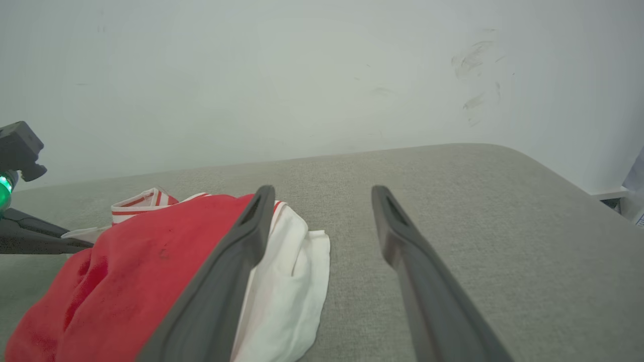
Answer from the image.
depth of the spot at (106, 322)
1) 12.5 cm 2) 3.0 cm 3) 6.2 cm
1
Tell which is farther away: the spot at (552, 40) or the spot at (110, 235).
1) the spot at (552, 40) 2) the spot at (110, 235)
1
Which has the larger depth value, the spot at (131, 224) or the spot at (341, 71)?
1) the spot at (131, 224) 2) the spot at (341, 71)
2
